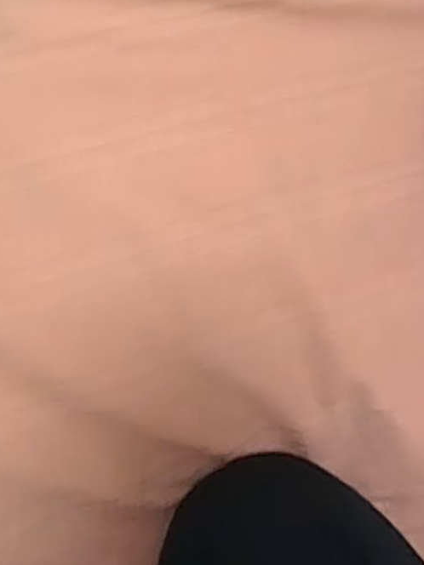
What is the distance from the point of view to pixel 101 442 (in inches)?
15.59

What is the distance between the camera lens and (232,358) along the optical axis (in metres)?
0.40

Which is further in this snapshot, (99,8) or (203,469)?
(203,469)

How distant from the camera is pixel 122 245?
386 mm

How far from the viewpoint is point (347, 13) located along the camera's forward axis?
396 millimetres

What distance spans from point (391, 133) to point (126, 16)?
0.18m

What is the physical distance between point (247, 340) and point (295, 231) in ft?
0.23

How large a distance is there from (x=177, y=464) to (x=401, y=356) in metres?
0.15

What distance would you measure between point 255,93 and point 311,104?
36 millimetres

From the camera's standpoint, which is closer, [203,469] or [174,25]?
[174,25]

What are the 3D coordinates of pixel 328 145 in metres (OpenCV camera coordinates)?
(0.073, -0.086, 0.393)

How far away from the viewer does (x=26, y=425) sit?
377 mm

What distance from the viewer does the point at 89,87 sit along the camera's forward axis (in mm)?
374

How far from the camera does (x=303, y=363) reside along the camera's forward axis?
40.2 centimetres

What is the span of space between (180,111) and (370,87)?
124 mm

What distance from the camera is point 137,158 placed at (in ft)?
1.25

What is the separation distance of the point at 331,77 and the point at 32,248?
20.9cm

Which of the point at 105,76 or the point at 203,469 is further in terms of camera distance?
the point at 203,469

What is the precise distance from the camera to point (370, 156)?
0.40 metres

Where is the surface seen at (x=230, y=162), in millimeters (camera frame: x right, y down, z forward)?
(11, -73, 385)

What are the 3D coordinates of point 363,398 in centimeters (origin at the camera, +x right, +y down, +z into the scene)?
(9.3, 6.8, 40.6)
